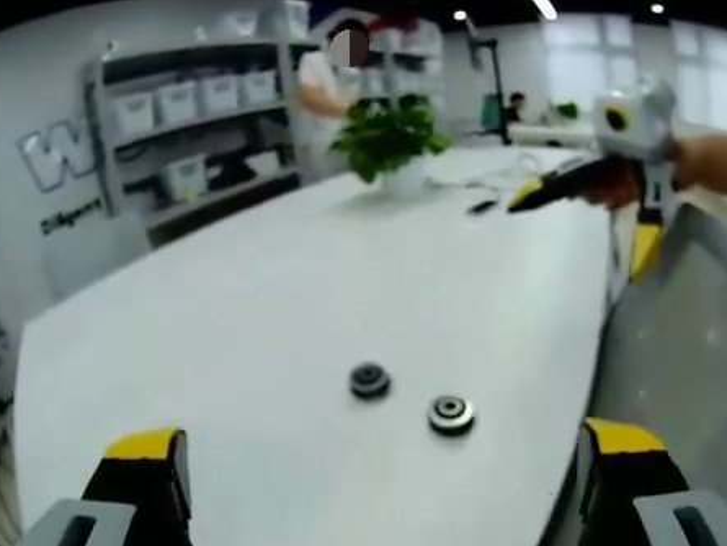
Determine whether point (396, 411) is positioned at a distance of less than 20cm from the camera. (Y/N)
N
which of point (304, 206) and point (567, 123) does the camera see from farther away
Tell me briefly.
Looks like point (567, 123).
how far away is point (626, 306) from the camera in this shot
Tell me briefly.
33.5cm or so.
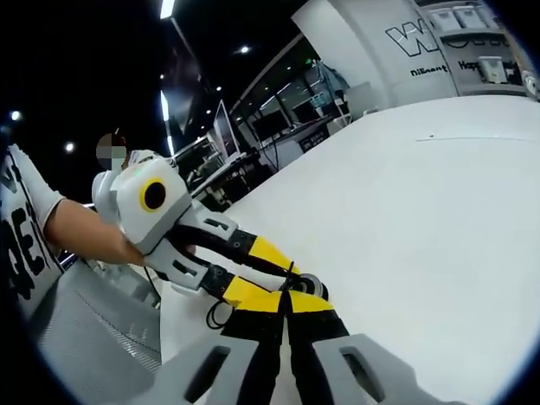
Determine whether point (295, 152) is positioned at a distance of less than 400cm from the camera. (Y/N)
Y
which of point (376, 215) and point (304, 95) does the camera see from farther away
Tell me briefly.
Looks like point (304, 95).
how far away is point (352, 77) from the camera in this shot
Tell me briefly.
177.4cm or so.
